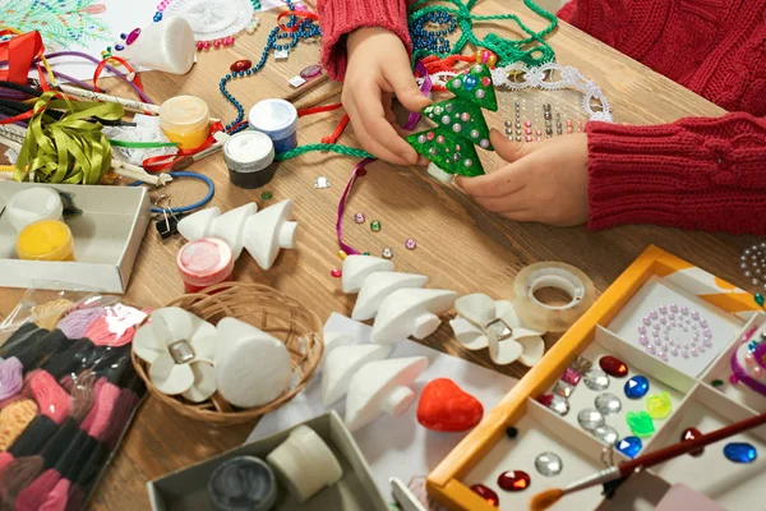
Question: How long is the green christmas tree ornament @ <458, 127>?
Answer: 83 mm

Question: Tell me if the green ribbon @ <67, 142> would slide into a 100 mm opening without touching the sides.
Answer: yes

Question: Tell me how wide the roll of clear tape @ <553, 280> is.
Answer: 54 mm

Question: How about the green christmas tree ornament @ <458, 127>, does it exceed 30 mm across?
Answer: yes

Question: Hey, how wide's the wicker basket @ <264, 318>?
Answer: 111 mm

